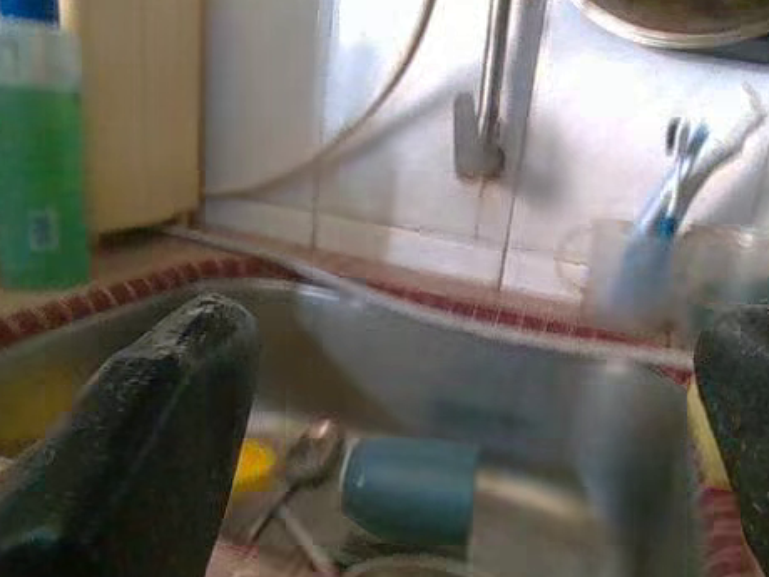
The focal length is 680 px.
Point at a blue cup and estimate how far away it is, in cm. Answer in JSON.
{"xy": [405, 487], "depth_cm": 45.9}
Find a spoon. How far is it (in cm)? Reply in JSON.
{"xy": [293, 462], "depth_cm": 54.9}
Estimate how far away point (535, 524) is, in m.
0.514
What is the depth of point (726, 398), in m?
0.091
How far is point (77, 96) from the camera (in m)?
0.439
